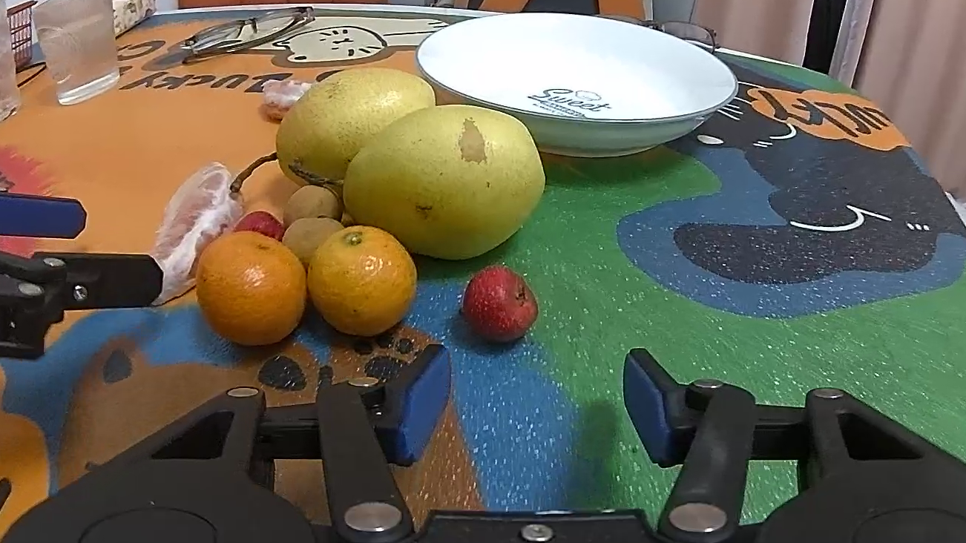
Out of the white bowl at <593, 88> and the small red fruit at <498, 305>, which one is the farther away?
The white bowl.

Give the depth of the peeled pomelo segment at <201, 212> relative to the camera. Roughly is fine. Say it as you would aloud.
Two hundred eleven millimetres.

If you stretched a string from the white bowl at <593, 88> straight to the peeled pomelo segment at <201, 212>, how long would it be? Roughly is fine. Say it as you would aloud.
Two hundred sixty-four millimetres.

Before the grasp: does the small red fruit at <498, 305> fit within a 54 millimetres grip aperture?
Yes.

